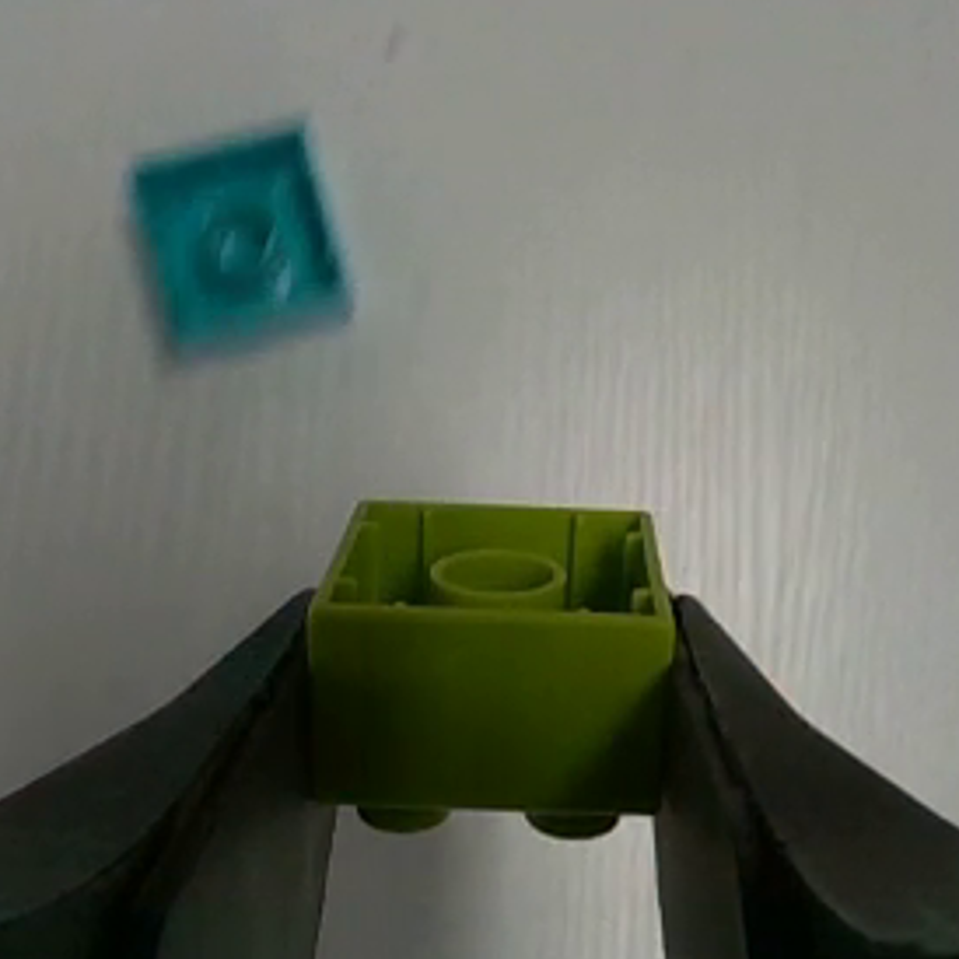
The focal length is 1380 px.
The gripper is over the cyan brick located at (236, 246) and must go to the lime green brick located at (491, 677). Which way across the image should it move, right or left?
Right.
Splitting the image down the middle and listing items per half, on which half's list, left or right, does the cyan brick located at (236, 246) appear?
Left.
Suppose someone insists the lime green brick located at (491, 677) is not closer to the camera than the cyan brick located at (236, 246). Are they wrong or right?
Wrong.
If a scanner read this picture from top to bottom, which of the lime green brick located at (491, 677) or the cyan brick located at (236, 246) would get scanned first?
The cyan brick.
